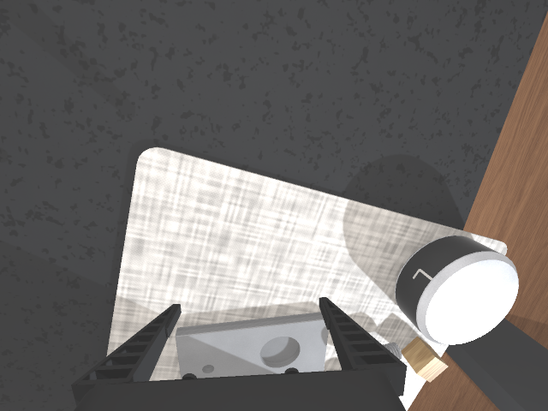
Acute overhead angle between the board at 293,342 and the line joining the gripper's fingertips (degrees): 2
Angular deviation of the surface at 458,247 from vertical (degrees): 0
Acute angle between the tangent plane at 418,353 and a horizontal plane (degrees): 90
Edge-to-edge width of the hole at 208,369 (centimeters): 0.9
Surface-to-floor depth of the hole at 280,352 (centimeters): 0.5
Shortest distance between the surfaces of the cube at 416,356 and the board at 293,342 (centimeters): 8.1
